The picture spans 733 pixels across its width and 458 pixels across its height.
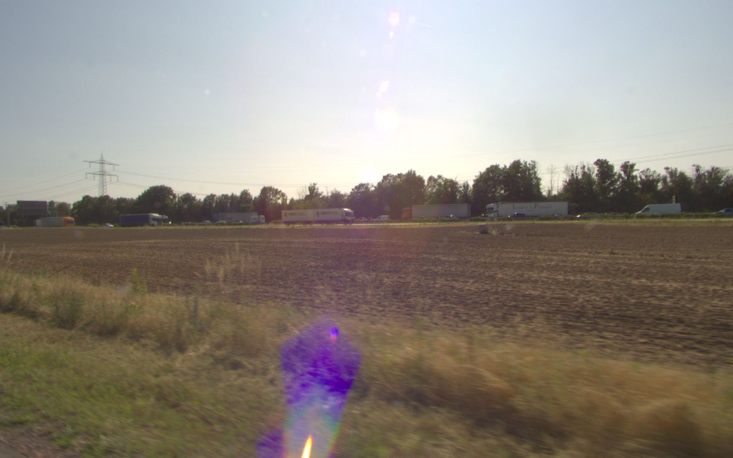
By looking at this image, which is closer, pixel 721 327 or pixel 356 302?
pixel 721 327

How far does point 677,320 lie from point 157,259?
60.9 feet

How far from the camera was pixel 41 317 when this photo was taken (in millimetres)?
7220

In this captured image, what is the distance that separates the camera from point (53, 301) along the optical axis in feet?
25.8

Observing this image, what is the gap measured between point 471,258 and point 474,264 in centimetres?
199

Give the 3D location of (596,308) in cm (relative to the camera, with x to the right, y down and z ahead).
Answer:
(449, 151, 895)

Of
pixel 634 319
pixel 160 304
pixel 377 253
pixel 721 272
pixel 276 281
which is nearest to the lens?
pixel 160 304

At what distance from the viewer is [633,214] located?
80.3m

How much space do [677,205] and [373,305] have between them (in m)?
89.4

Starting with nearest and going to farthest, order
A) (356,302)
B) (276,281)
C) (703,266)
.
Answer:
(356,302) → (276,281) → (703,266)

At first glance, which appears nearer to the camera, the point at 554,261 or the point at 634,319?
the point at 634,319

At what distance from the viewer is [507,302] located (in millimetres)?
9589

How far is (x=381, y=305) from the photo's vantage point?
9.35 m

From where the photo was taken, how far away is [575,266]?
15.4m

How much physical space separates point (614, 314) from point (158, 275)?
13459mm

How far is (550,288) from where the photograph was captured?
36.7 feet

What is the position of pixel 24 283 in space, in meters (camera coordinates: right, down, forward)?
(-7.65, 1.19, 9.67)

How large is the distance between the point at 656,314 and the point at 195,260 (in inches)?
638

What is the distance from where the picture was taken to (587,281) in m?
12.2

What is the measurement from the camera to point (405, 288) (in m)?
11.3

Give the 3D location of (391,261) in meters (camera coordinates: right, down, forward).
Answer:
(0.96, 1.19, 17.23)

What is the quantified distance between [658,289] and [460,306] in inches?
213

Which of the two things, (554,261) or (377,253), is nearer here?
(554,261)
